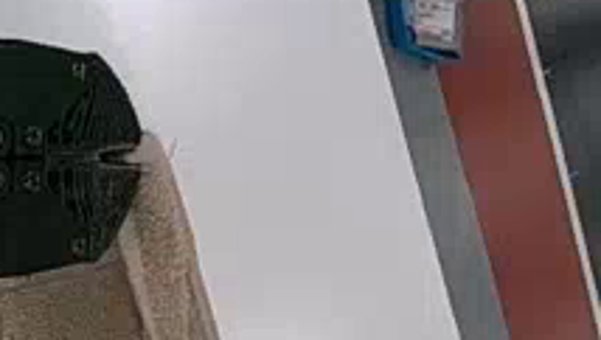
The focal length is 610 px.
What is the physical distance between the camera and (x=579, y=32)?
3.299 meters

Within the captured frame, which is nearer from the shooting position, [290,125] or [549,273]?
[290,125]

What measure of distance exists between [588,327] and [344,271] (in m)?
2.868

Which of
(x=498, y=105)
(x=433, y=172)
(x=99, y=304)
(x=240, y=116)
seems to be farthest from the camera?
(x=498, y=105)

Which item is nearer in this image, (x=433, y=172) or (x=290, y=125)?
(x=290, y=125)

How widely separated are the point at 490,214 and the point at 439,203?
360 millimetres

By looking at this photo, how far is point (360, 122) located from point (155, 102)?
0.517ft

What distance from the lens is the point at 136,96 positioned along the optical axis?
0.292 meters

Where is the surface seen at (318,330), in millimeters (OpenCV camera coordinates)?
(11, 93, 355)

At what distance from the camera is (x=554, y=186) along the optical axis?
274.4cm

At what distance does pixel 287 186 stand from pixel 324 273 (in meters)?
0.058

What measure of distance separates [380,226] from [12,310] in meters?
0.237

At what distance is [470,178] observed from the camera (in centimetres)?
220.8

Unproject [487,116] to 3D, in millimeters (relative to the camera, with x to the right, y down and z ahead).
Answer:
(747, -213, 2379)

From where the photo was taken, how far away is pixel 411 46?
1872 mm

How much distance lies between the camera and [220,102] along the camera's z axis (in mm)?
326

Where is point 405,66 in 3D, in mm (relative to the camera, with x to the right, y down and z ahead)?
(348, -342, 1977)

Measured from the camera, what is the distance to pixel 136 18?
0.298 metres

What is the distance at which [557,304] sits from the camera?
260.7 cm

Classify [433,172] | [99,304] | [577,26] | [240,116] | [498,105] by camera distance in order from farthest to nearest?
1. [577,26]
2. [498,105]
3. [433,172]
4. [240,116]
5. [99,304]

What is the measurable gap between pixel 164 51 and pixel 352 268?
0.175 metres

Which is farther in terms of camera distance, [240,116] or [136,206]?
[240,116]

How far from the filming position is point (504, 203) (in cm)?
237.8
